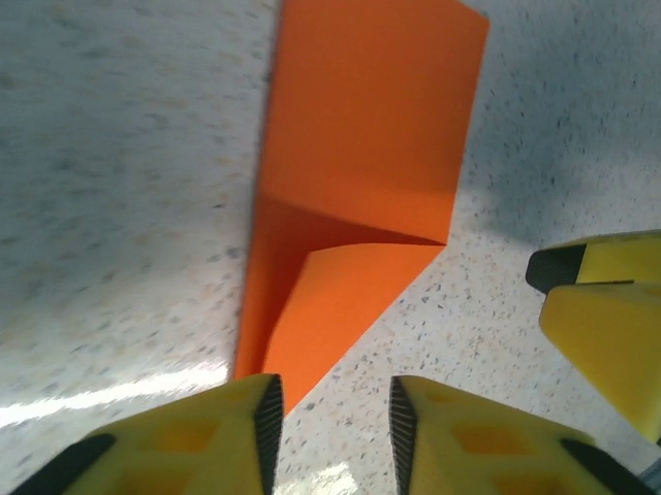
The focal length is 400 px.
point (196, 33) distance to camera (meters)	0.116
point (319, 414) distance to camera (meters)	0.167
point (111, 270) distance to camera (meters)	0.115
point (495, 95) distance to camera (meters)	0.189
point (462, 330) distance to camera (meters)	0.209
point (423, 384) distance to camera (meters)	0.083
